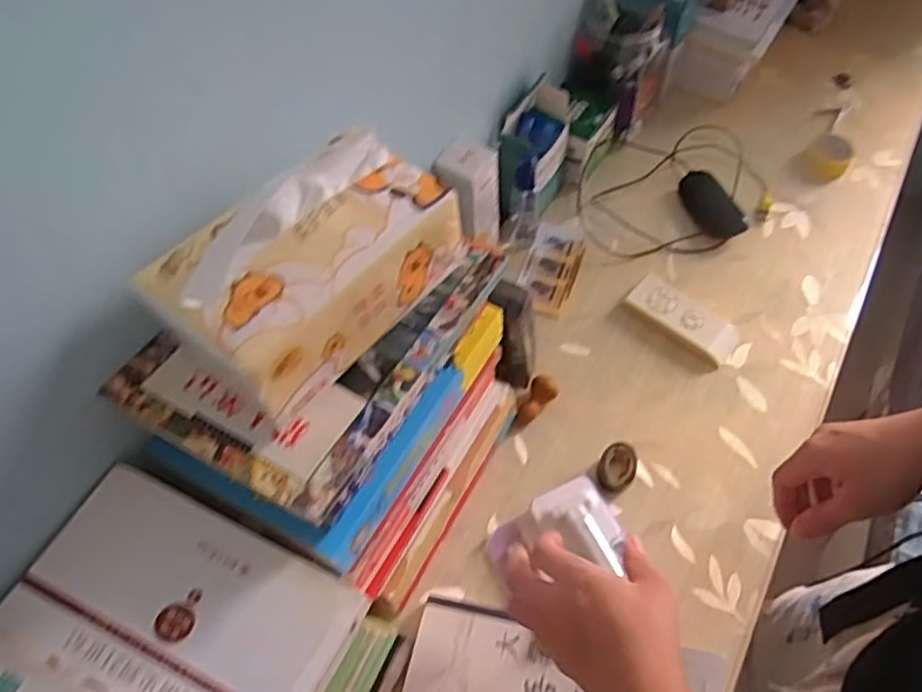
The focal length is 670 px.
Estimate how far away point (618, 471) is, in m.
0.644
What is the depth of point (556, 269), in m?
0.768
